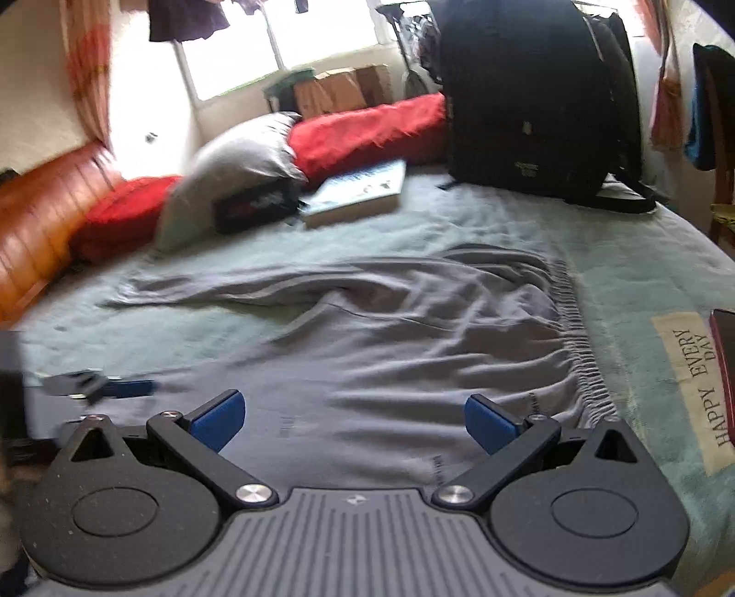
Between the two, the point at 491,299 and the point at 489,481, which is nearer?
the point at 489,481

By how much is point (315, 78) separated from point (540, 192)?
1612 mm

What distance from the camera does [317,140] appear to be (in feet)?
3.038

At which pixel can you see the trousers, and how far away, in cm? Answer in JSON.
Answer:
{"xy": [414, 349], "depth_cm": 27.5}

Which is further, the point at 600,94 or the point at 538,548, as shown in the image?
the point at 600,94

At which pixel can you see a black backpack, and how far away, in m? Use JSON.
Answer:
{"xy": [537, 101], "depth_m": 0.431}

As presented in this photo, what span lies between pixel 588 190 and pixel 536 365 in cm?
42.8

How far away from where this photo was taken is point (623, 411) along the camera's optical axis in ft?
0.594

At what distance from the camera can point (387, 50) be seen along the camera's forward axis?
5.926ft

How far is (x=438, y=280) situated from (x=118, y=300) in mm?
653

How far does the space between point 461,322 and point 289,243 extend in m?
0.375

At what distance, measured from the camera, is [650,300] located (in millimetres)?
247

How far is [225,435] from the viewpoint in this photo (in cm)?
11.1

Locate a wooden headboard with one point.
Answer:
(40, 216)

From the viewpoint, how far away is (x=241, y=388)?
11.40 inches

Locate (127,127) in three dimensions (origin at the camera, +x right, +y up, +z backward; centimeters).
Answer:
(-144.9, 119.7, -157.0)

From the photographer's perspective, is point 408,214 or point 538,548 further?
point 408,214

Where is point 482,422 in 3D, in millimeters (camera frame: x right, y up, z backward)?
(45, -38, -113)

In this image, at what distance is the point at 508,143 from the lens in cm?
50.7

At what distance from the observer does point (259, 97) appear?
2143 mm
